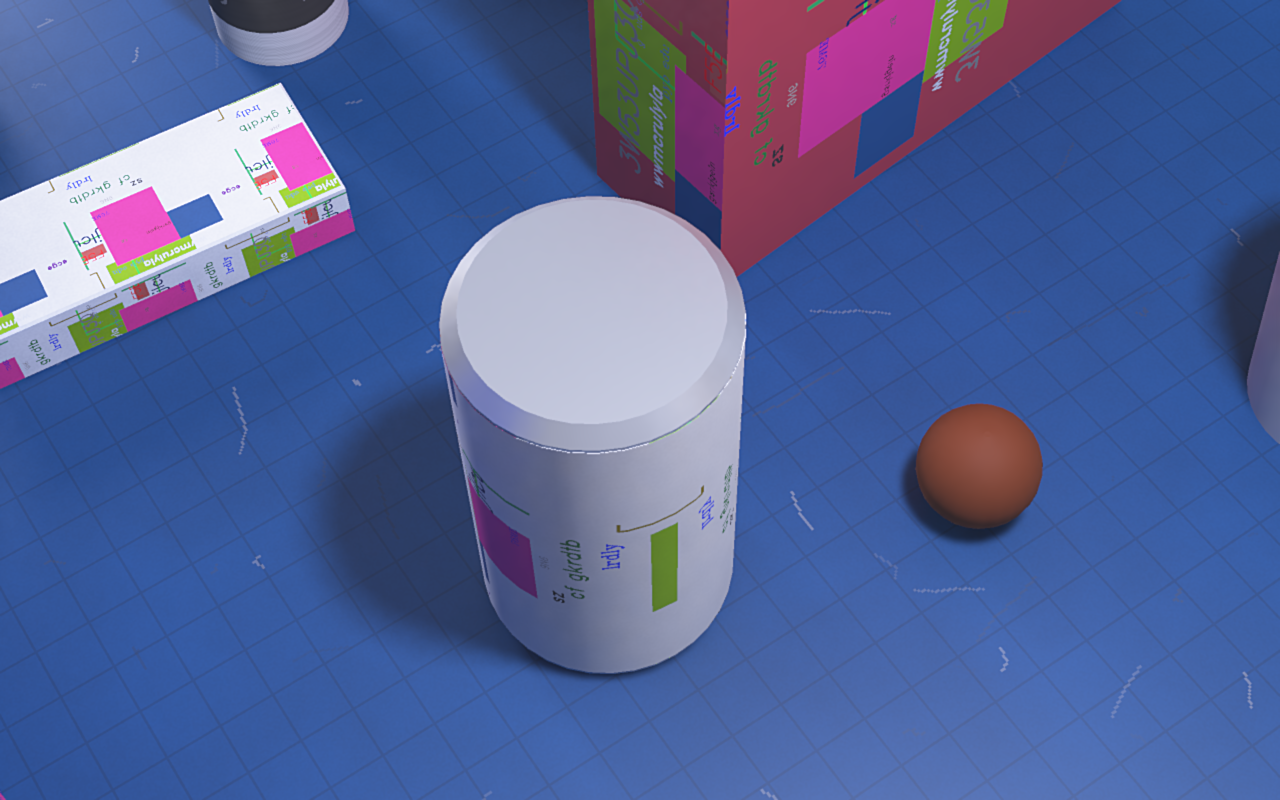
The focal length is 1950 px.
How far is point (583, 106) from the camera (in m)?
0.604
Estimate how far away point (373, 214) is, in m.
0.584
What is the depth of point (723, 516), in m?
0.464
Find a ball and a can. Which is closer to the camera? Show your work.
Ball: pixel (979, 466), depth: about 50.0 cm
Can: pixel (599, 426), depth: about 40.2 cm
Comparison: 40.2 < 50.0
Answer: can
